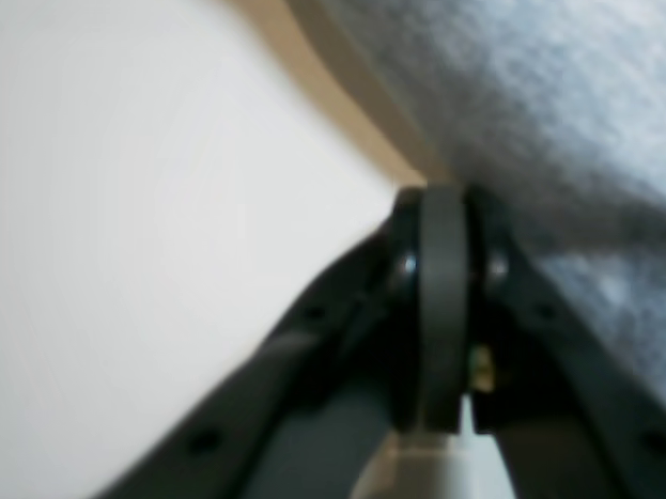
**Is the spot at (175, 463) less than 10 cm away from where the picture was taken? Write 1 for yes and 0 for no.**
1

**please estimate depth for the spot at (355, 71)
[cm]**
approximately 12.9 cm

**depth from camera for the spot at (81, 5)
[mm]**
approximately 135 mm

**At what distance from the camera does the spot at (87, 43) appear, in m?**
approximately 0.135 m

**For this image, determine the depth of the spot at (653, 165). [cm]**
approximately 10.4 cm

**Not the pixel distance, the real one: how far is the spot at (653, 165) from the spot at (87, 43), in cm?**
approximately 12.1 cm

